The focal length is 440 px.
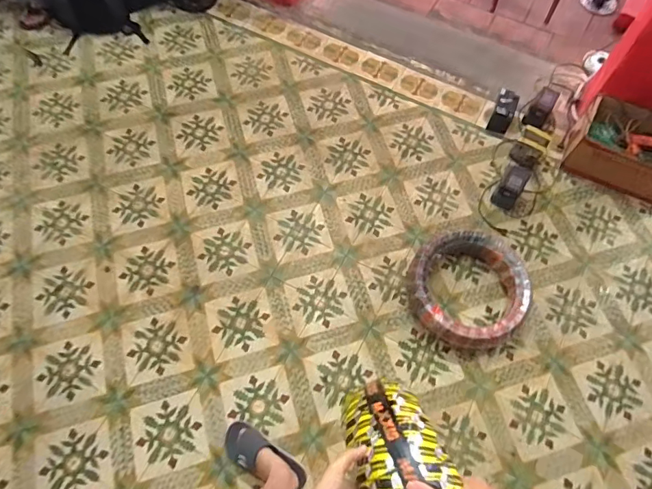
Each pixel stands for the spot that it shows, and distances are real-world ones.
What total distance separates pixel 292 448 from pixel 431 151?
1235 mm

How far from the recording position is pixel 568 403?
1.405 metres

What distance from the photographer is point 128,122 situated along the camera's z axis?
1.821m

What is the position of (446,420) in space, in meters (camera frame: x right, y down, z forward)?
(0.381, 0.555, 1.387)

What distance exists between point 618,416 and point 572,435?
0.563 feet

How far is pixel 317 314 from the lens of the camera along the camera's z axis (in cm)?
153.2

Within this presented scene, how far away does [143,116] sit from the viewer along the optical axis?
6.061ft

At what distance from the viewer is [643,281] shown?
5.197ft

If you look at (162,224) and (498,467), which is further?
(162,224)

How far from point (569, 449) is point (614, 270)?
66.8cm

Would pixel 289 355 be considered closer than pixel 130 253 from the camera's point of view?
Yes

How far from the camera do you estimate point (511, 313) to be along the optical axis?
1.442 meters

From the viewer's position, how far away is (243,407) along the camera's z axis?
1.395 m

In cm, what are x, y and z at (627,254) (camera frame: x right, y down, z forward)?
(113.2, 3.7, 163.0)

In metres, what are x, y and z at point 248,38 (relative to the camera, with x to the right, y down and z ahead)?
(-0.356, -0.958, 2.052)

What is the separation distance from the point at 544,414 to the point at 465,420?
0.258 m

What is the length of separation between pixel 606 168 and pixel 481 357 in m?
0.849

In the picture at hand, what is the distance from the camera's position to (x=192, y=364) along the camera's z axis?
144.6cm

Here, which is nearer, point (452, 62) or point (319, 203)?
point (319, 203)

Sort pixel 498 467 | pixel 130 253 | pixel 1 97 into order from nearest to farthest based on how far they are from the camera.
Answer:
pixel 498 467 < pixel 130 253 < pixel 1 97

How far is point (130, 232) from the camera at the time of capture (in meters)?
1.648

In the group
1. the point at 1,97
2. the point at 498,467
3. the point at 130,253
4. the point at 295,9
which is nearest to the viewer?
the point at 498,467

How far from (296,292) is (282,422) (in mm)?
429
